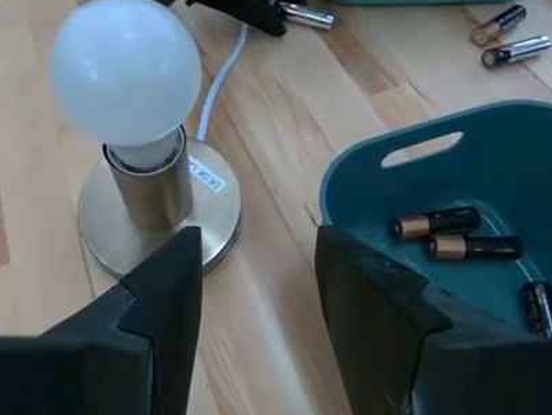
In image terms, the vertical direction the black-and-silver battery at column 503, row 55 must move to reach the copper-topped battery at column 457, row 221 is down.
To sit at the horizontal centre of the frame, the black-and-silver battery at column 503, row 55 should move left.
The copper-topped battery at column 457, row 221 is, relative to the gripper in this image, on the right.
